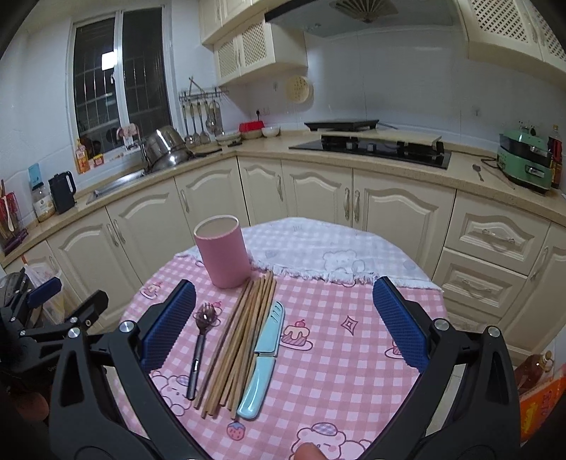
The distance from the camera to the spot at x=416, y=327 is 6.6 centimetres.
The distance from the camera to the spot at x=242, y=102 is 184.2 centimetres.
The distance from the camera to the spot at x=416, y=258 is 73.9 centimetres.
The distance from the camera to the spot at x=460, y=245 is 58.0 centimetres.
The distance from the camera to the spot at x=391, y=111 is 106.9 centimetres.
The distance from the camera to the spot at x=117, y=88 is 109.2 centimetres.
